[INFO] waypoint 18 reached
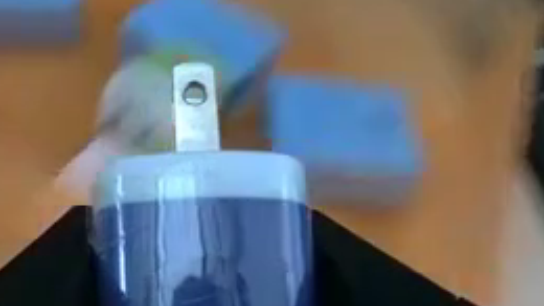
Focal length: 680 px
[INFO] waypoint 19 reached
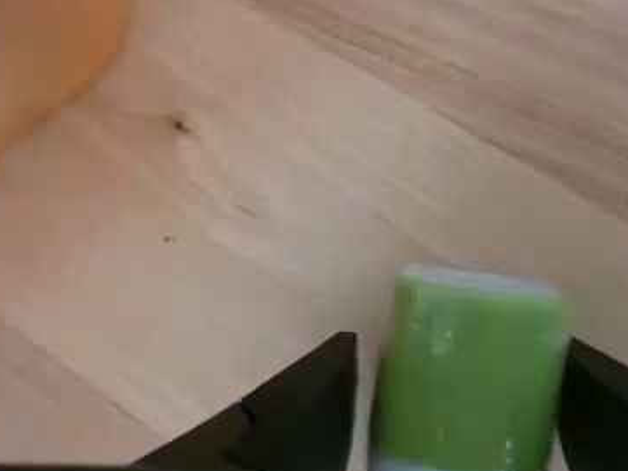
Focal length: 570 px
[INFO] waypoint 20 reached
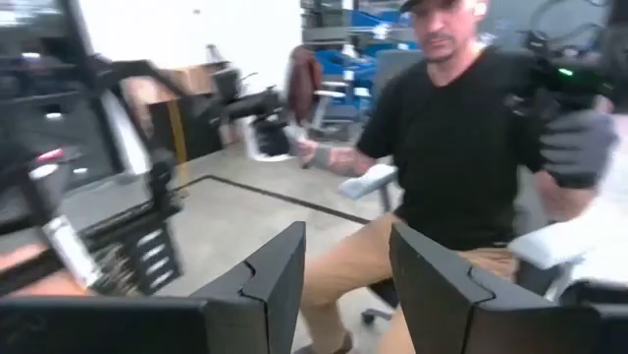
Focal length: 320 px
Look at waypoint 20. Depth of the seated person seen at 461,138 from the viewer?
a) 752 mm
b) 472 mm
a
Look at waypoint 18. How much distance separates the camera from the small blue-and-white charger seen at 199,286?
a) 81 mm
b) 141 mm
a
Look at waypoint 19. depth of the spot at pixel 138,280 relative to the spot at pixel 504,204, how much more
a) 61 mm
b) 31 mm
b
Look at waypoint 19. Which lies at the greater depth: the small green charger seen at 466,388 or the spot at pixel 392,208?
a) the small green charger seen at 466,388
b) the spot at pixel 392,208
b
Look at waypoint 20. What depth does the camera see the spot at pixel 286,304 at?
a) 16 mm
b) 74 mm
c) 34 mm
b
